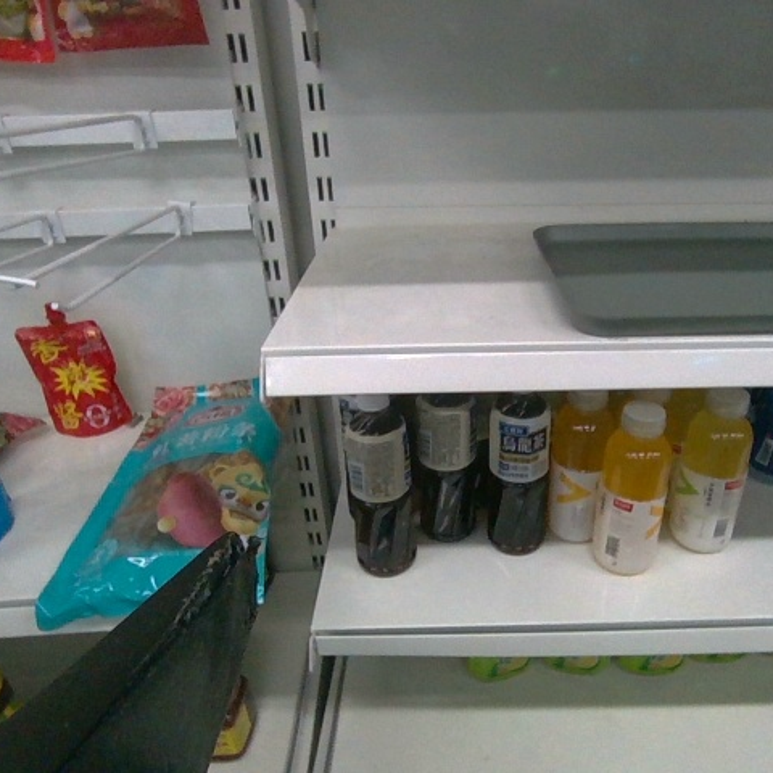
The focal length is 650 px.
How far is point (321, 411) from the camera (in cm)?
92.5
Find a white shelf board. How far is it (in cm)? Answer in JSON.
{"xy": [467, 599], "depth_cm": 65.9}
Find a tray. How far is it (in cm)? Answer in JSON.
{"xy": [640, 277], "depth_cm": 59.0}
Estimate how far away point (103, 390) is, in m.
0.823
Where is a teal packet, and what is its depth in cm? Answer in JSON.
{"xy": [192, 482], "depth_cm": 66.0}
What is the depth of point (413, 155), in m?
0.740
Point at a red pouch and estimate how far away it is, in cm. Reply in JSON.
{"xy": [71, 358], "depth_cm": 79.4}
